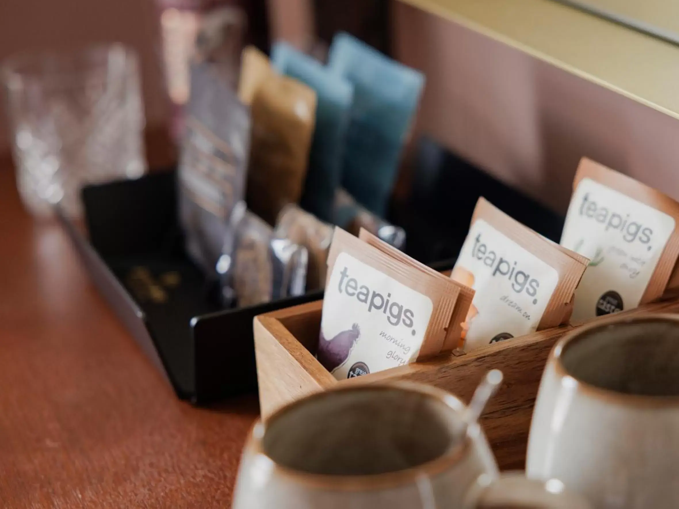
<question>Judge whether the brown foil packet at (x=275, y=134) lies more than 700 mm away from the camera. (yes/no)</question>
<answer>yes</answer>
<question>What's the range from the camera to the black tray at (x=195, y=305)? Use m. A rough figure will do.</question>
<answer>~1.02 m</answer>
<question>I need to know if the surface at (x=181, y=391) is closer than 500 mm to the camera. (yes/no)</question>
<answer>no</answer>
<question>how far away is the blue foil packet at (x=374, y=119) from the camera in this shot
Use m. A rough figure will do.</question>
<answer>~1.03 m</answer>
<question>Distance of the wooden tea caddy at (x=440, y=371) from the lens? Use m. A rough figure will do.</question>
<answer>~0.78 m</answer>
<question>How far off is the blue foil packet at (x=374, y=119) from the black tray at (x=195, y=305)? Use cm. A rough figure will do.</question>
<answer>~17 cm</answer>
